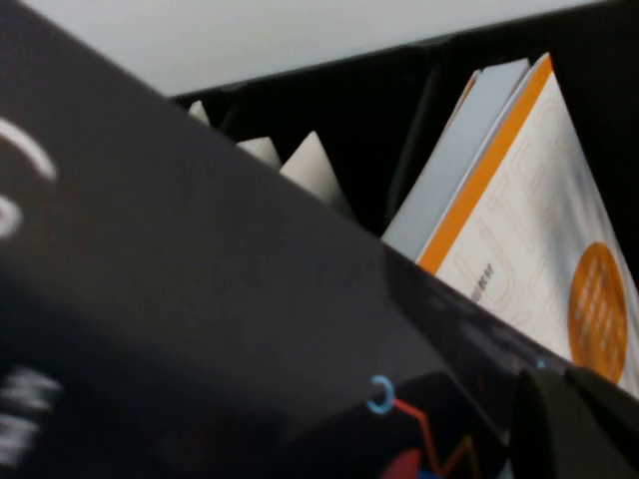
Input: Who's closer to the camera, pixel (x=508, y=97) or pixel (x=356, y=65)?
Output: Looks like pixel (x=508, y=97).
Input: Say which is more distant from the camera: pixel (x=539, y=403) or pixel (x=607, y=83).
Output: The more distant is pixel (x=607, y=83).
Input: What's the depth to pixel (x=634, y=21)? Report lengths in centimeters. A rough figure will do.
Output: That's 17 cm.
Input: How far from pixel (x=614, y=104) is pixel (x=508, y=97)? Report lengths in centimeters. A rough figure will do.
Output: About 4 cm, straight-line.
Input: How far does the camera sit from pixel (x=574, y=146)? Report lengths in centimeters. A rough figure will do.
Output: Pixel (x=574, y=146) sits about 19 cm away.
